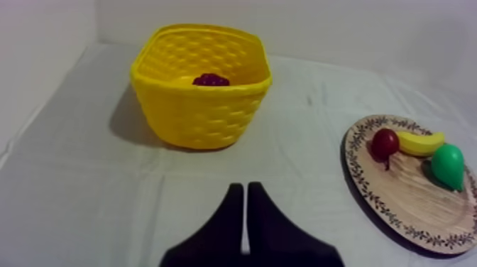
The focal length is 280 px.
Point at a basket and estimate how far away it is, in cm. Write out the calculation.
Pixel: (201, 106)
Opposite edges: (133, 86), (269, 86)
Size in pixels = 269 - 133 = 136 px
Real size ≈ 17.6 cm
Distance from the camera = focal length * real size / size in pixels = 280 * 17.6 / 136 = 36.2 cm
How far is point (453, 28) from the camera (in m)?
0.617
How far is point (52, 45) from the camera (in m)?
0.447
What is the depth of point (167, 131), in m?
0.371
